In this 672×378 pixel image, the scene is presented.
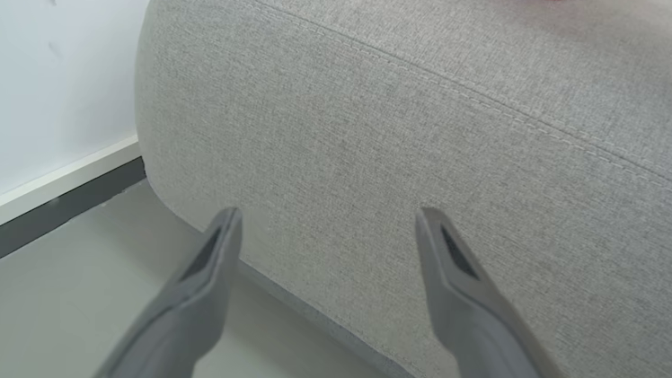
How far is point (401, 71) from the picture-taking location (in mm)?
262

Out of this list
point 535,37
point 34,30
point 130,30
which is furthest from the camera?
point 130,30

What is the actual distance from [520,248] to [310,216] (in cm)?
14.0

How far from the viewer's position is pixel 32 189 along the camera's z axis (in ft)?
1.46

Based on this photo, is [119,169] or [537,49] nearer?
[537,49]

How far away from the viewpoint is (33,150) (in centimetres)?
43.8

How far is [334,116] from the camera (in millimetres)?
276

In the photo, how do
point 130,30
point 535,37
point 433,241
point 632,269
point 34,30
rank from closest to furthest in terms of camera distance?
point 433,241, point 632,269, point 535,37, point 34,30, point 130,30

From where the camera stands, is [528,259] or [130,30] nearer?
[528,259]

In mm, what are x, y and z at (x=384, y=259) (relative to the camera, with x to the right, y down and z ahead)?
(33, 47, 291)

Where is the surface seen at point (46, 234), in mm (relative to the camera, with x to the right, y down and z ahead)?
(-332, 52, 484)

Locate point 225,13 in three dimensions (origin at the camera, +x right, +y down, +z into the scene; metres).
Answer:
(-0.075, -0.121, 0.301)

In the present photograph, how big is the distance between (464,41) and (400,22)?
4.1cm

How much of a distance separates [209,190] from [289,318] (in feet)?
0.61

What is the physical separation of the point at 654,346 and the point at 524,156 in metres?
0.12

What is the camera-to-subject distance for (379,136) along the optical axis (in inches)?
10.49

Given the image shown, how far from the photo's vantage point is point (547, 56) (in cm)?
25.7

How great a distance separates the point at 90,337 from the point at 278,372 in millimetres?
187

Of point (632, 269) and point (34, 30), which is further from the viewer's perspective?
point (34, 30)

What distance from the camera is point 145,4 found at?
475 millimetres

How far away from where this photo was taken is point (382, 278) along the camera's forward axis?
30.0 centimetres

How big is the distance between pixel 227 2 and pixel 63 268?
34.8cm

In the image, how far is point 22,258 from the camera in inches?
17.94
